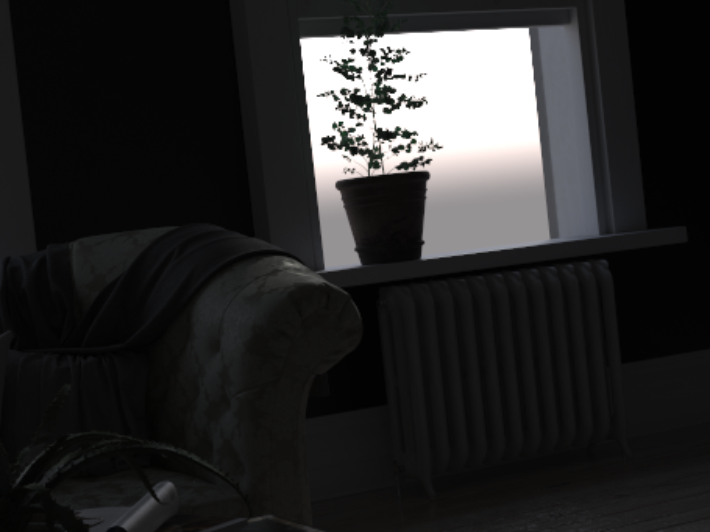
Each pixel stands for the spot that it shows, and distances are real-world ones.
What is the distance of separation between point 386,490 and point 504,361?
70 centimetres

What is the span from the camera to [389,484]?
18.6 feet

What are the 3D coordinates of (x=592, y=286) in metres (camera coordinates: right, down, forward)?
(0.95, 0.08, 5.77)

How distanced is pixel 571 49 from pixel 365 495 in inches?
84.8

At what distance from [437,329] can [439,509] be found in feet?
2.41

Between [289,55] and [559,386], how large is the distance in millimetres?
1720

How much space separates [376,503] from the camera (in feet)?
17.6

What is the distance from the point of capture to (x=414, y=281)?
580 cm

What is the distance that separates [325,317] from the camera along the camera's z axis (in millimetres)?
3659

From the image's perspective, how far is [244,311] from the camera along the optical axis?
12.1 ft

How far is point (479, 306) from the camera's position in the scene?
552cm

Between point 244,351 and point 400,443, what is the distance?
2.01 m

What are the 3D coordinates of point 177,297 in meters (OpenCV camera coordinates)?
(-0.51, 0.09, 3.95)

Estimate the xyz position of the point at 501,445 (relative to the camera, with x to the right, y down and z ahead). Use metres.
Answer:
(0.57, 0.70, 5.52)

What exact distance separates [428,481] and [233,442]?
1.86m

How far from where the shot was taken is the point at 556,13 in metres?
6.13

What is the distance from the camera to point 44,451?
67.0 inches

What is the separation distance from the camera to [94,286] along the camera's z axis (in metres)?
4.17
